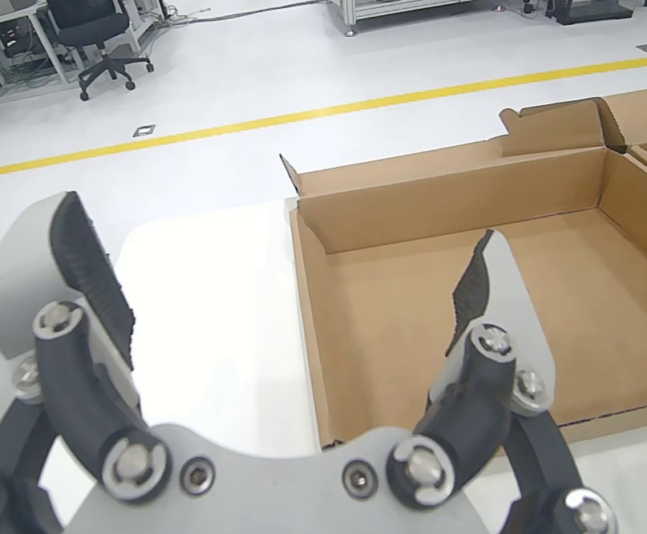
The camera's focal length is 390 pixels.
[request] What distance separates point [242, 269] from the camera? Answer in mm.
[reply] Estimated at 418 mm.
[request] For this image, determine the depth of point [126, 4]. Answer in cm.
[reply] About 277.4 cm from the camera.
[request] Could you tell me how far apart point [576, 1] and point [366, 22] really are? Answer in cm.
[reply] 142.4 cm
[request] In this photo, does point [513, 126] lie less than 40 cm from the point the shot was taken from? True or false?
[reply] False.
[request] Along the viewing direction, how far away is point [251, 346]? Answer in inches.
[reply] About 14.1 in.
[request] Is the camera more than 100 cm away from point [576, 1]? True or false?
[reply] True.
